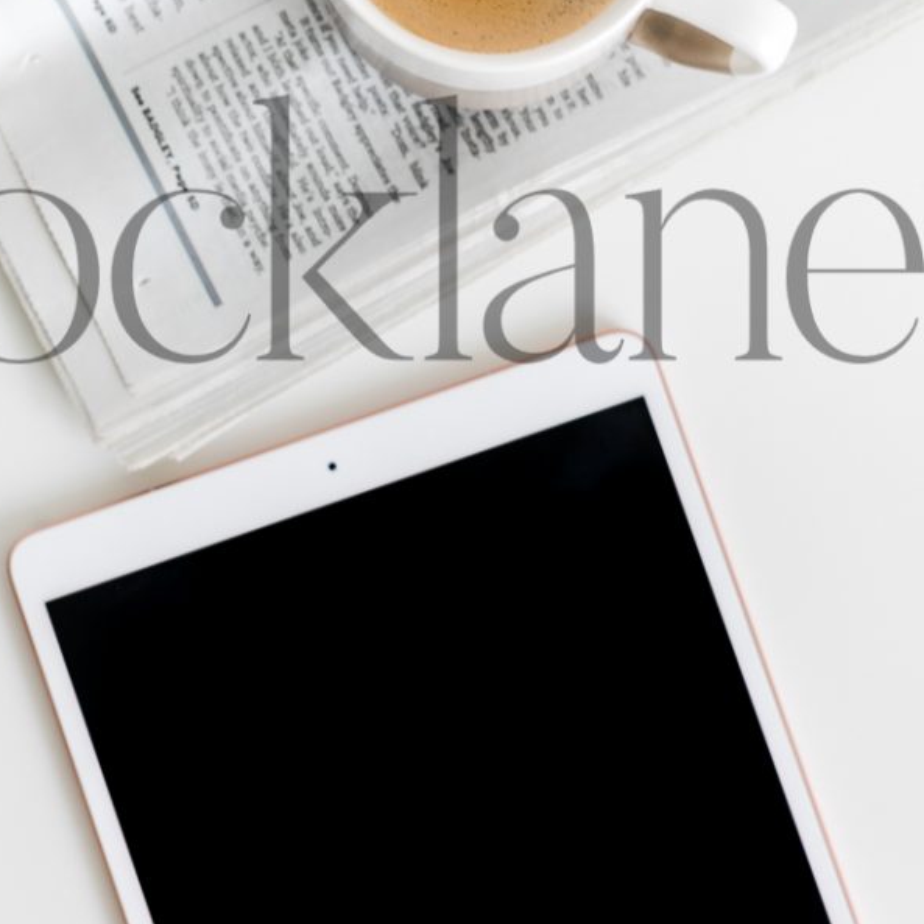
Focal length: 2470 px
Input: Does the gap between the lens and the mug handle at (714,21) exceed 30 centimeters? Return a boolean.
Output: true
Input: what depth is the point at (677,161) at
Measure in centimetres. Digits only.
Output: 64
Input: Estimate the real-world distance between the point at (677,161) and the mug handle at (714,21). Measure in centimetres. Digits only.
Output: 8
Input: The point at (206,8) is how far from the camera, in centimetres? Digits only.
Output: 63
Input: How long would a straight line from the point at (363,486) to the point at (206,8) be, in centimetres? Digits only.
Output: 13
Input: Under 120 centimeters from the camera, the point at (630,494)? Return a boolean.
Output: true
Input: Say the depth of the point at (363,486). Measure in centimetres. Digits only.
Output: 64
